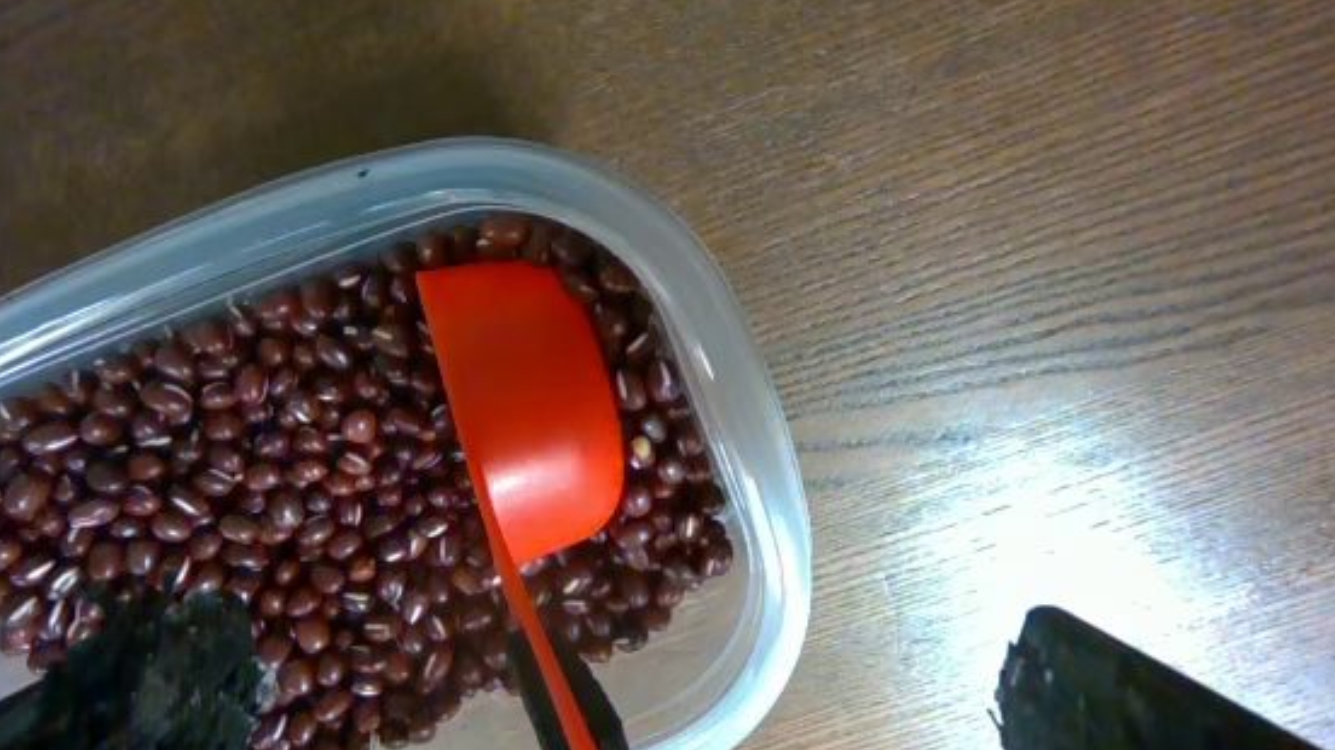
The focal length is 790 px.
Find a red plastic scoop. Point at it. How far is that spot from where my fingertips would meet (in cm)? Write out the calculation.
Where the fingertips would meet: at (639, 639), depth ≈ 9.5 cm
Red plastic scoop: at (528, 385), depth ≈ 14.1 cm
Ahead = object depth - fingertip depth = 14.1 - 9.5 = 4.6 cm
Right of the fingertips ≈ -2.0 cm
Down from the fingertips ≈ -2.9 cm
Distance = sqrt(ahead^2 + right^2 + down^2) = sqrt(4.6^2 + (-2.0)^2 + (-2.9)^2) = 5.8 cm
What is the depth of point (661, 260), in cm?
11.9
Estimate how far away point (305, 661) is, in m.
0.157
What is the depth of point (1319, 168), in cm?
18.7
